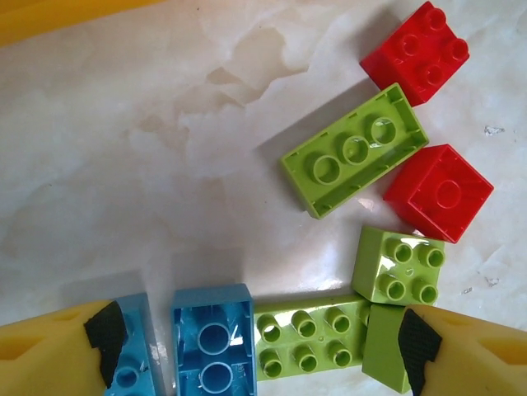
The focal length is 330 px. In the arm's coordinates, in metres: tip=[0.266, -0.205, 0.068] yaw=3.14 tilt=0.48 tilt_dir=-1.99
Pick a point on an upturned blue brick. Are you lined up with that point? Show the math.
Upturned blue brick: at (212, 342)
Going straight down, the gripper lands at: (235, 273)
Error right in the image ≈ -0.011 m
Error up in the image ≈ -0.025 m
Image right, in the arm's axes = (cos(yaw), sin(yaw)) = (cos(3.14), sin(3.14)) = (-1.000, 0.002)
Image up, in the arm's axes = (-sin(yaw), cos(yaw)) = (-0.002, -1.000)
Move = error right × image right + error up × image up = -0.011 × (-1.000, 0.002) + (-0.025) × (-0.002, -1.000) = (0.011, 0.025) m
Target = tip + move = (0.266, -0.205) + (0.011, 0.025) = (0.277, -0.180) m
Length of the move = √(0.011² + 0.025²) = 0.027 m
Lined up (within 0.02 m)? 0.027 ≥ 0.02, so no
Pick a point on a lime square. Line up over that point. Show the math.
Lime square: at (401, 264)
Going straight down, the gripper lands at: (235, 273)
Error right in the image ≈ 0.071 m
Error up in the image ≈ 0.005 m
Image right, in the arm's axes = (cos(yaw), sin(yaw)) = (cos(3.14), sin(3.14)) = (-1.000, 0.002)
Image up, in the arm's axes = (-sin(yaw), cos(yaw)) = (-0.002, -1.000)
Move = error right × image right + error up × image up = 0.071 × (-1.000, 0.002) + 0.005 × (-0.002, -1.000) = (-0.071, -0.005) m
Target = tip + move = (0.266, -0.205) + (-0.071, -0.005) = (0.195, -0.210) m
Length of the move = √((-0.071)² + (-0.005)²) = 0.071 m
Lined up already (within 0.02 m)? 0.071 ≥ 0.02, so no
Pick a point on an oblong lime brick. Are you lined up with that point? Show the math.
Oblong lime brick: at (309, 338)
Going straight down, the gripper lands at: (235, 273)
Error right in the image ≈ 0.031 m
Error up in the image ≈ -0.027 m
Image right, in the arm's axes = (cos(yaw), sin(yaw)) = (cos(3.14), sin(3.14)) = (-1.000, 0.002)
Image up, in the arm's axes = (-sin(yaw), cos(yaw)) = (-0.002, -1.000)
Move = error right × image right + error up × image up = 0.031 × (-1.000, 0.002) + (-0.027) × (-0.002, -1.000) = (-0.031, 0.027) m
Target = tip + move = (0.266, -0.205) + (-0.031, 0.027) = (0.235, -0.178) m
Length of the move = √((-0.031)² + 0.027²) = 0.041 m
Lined up (within 0.02 m)? 0.041 ≥ 0.02, so no
